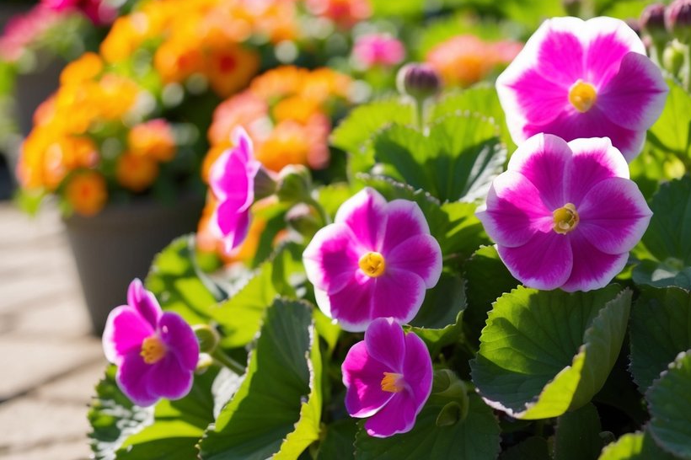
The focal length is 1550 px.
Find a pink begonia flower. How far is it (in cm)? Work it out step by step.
Pixel: (583, 84)
Opposite edges: (497, 80), (666, 90)
Apparent span = √((666 − 497)² + (90 − 80)²) = 169 px
Actual span ≈ 5.7 cm
Distance from the camera = focal length × actual span ÷ apparent span = 1550 × 5.7 ÷ 169 = 52.3 cm
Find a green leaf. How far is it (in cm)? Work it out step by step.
Pixel: (549, 349)
Opposite edges: (479, 389), (631, 300)
Apparent span = √((631 − 479)² + (389 − 300)²) = 176 px
Actual span ≈ 5.6 cm
Distance from the camera = focal length × actual span ÷ apparent span = 1550 × 5.6 ÷ 176 = 49.3 cm
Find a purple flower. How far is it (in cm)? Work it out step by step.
Pixel: (565, 214)
Opposite edges: (483, 224), (644, 201)
Apparent span = √((644 − 483)² + (224 − 201)²) = 163 px
Actual span ≈ 5.1 cm
Distance from the camera = focal length × actual span ÷ apparent span = 1550 × 5.1 ÷ 163 = 48.5 cm
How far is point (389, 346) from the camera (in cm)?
49.5
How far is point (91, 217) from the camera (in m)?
0.987
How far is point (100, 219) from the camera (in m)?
0.990
